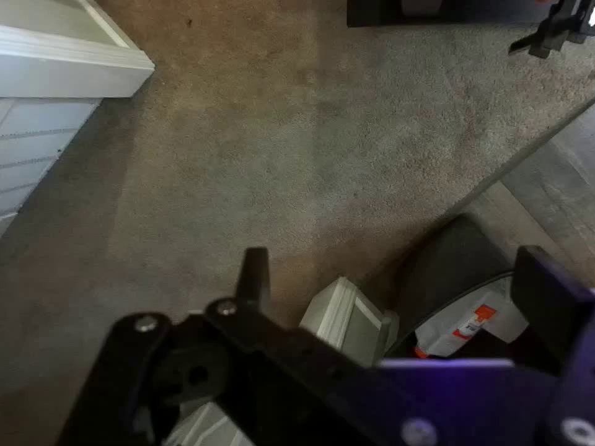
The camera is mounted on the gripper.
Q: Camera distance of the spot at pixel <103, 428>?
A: about 0.08 m
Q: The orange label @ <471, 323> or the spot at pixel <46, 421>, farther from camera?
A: the spot at pixel <46, 421>
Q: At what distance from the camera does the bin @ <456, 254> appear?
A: about 0.94 m
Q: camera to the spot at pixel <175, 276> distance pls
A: about 1.50 m
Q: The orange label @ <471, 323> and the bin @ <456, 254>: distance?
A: about 0.21 m
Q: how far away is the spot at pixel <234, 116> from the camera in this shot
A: about 1.32 m
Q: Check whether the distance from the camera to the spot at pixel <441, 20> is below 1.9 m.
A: yes
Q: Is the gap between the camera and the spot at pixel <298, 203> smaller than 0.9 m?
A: no
